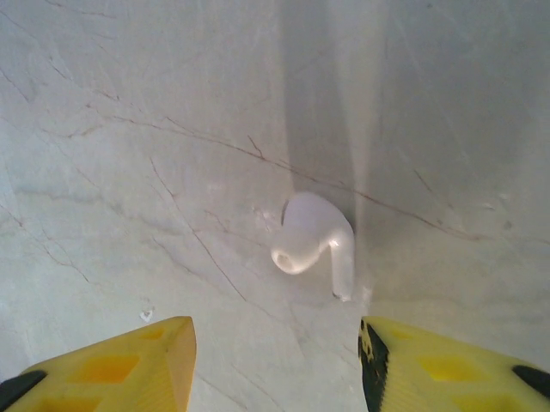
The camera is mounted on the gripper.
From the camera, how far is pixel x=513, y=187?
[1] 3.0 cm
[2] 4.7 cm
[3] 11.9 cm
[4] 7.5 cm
[4] 7.5 cm
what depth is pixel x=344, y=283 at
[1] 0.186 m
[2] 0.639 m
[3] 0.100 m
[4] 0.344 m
[3] 0.100 m
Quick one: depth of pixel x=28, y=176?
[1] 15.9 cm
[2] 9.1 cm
[1] 15.9 cm
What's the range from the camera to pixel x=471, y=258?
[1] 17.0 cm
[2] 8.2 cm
[2] 8.2 cm
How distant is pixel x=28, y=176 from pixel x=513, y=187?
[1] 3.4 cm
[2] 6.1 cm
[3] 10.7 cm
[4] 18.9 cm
[4] 18.9 cm
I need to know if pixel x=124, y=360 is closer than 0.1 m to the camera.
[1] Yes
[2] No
[1] Yes
